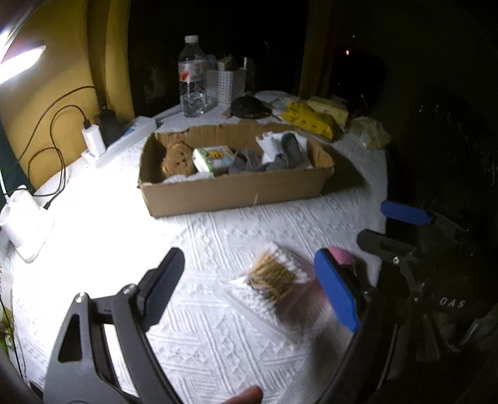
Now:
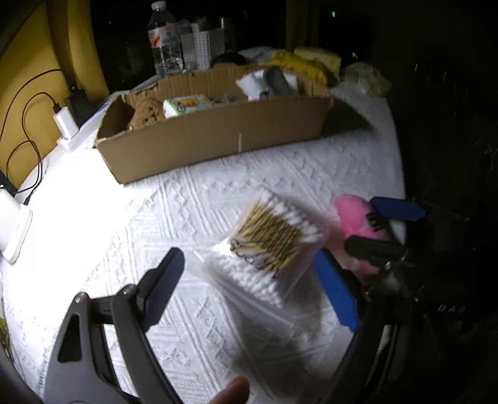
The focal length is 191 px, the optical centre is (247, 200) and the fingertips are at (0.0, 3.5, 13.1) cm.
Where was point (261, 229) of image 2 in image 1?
[269, 272]
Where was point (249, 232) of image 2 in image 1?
[261, 273]
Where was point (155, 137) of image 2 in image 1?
[191, 190]
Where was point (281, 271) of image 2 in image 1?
[280, 300]
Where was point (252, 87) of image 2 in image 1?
[270, 148]
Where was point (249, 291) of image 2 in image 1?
[257, 312]
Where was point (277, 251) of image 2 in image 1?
[279, 287]
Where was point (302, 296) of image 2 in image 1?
[292, 319]
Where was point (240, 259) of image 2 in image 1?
[254, 291]
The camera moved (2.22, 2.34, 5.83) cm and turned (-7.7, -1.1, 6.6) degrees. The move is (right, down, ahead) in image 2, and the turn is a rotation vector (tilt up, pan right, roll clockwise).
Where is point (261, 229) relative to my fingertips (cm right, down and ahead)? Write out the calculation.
Same point in image 1: (269, 272)
Lens distortion: too large to triangulate
Depth ≈ 12.8 cm
Right of the camera = (x - centre x) × depth / focal length = (261 - 247) × 12.8 / 191 = 0.9 cm
Down from the camera = (y - centre y) × depth / focal length = (229 - 200) × 12.8 / 191 = 1.9 cm
From the fingertips = (right, down, depth) - fingertips = (0.9, 1.9, 12.8) - (0.0, 3.5, 13.1) = (0.9, -1.6, -0.3) cm
If I closed now, would that point be between the fingertips? maybe
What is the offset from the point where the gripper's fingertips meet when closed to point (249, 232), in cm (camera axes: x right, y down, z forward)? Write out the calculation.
Same point in image 1: (261, 273)
Lens distortion: too large to triangulate
Depth ≈ 12.7 cm
Right of the camera = (x - centre x) × depth / focal length = (249 - 247) × 12.7 / 191 = 0.1 cm
Down from the camera = (y - centre y) × depth / focal length = (232 - 200) × 12.7 / 191 = 2.1 cm
From the fingertips = (right, down, depth) - fingertips = (0.1, 2.1, 12.7) - (0.0, 3.5, 13.1) = (0.1, -1.4, -0.4) cm
If I closed now, would that point be between the fingertips? maybe
